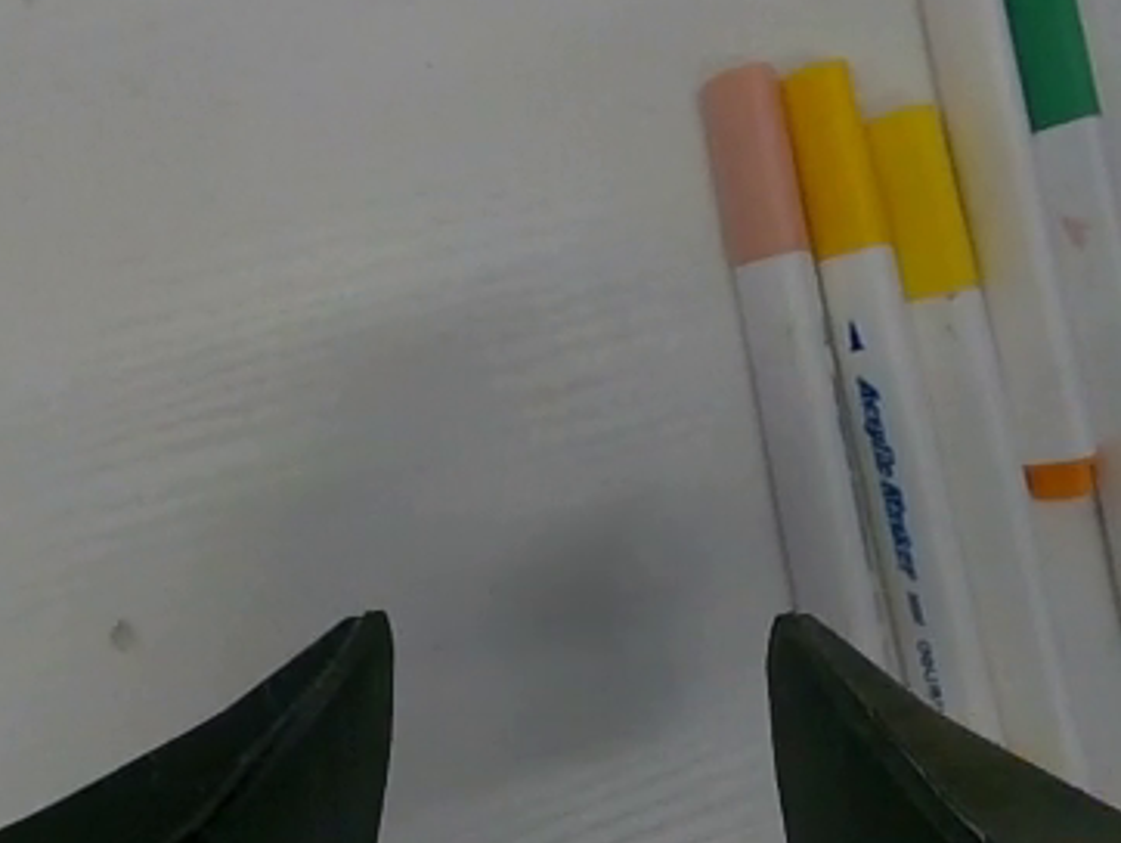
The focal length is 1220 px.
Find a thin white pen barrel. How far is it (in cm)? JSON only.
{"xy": [781, 305], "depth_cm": 19.4}
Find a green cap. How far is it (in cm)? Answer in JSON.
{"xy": [1054, 66], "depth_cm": 19.5}
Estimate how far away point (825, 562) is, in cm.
19.9
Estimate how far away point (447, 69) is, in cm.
19.1
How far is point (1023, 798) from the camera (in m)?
0.088
